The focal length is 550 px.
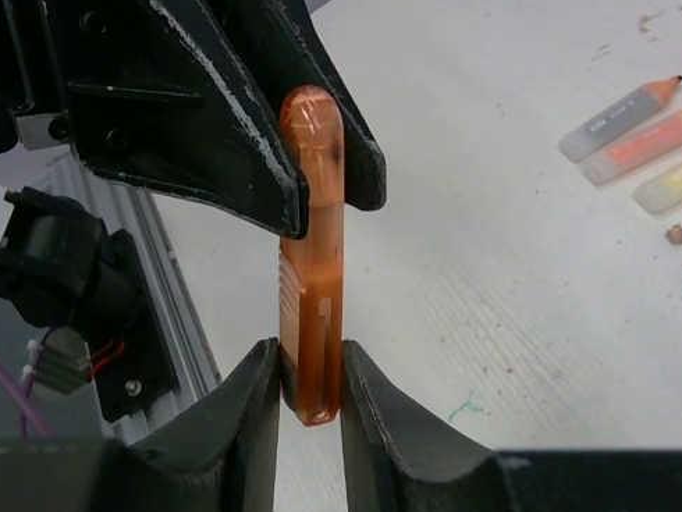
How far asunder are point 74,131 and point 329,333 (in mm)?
86

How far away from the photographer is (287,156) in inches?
4.14

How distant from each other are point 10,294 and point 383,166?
0.365m

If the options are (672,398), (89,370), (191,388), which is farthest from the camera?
(89,370)

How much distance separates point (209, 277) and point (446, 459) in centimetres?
45.0

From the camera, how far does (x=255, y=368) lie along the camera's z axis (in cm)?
11.2

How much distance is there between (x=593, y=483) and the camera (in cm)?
3.3

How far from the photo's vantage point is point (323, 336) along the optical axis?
12.4 centimetres

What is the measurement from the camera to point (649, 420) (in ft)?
1.070

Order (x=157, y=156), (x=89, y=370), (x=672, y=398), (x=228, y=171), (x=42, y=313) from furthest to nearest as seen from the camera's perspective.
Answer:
(x=89, y=370)
(x=42, y=313)
(x=672, y=398)
(x=157, y=156)
(x=228, y=171)

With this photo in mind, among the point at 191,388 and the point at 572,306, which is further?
the point at 191,388

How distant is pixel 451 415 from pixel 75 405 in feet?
1.072

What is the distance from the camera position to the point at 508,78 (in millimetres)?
496

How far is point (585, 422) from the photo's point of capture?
1.105 feet

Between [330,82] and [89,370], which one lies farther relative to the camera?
[89,370]

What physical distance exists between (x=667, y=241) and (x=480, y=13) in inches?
11.90

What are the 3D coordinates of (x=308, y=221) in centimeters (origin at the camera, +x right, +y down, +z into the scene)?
(-0.7, -0.7, 11.0)

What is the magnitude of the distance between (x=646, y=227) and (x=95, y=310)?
42.1 cm

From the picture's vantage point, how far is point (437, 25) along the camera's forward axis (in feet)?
1.855

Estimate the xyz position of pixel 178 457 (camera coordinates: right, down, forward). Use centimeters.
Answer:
(-2.1, 2.6, 6.9)

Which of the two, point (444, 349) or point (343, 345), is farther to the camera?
point (444, 349)

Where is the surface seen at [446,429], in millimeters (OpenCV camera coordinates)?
(16, 27, 85)

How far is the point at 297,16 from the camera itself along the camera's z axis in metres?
0.125
